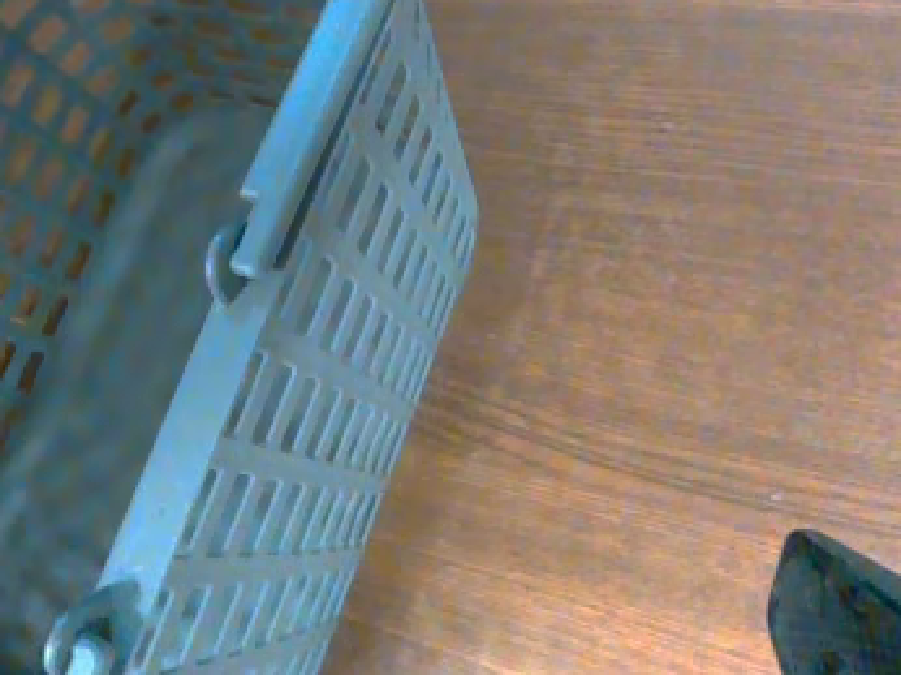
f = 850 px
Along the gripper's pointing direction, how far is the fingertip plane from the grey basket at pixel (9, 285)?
Roughly 36.4 centimetres.
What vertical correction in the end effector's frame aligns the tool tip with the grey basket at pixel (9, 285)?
Go 14.1 centimetres down.
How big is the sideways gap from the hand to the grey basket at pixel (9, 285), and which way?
Around 20.4 centimetres to the left.
